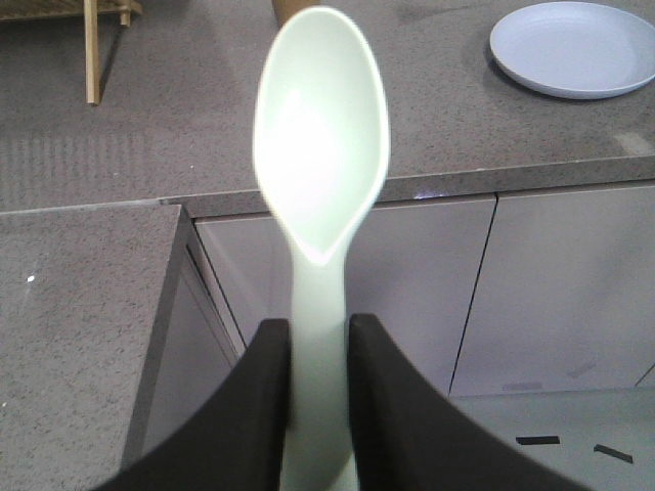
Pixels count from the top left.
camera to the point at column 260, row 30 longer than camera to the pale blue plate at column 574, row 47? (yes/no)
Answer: Yes
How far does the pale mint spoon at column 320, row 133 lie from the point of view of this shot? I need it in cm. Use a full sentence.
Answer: In camera coordinates, the pale mint spoon at column 320, row 133 has a depth of 15.6cm.
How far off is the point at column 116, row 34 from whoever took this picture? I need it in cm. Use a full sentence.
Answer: The camera is separated from the point at column 116, row 34 by 88.9cm.
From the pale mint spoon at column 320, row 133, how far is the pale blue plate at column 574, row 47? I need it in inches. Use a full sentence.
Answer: From the pale mint spoon at column 320, row 133 to the pale blue plate at column 574, row 47 it is 27.5in.
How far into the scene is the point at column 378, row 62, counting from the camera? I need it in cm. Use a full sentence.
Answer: Looking through the camera, the point at column 378, row 62 is about 75.2cm away.
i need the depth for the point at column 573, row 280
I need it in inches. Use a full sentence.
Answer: The depth of the point at column 573, row 280 is 30.6in.
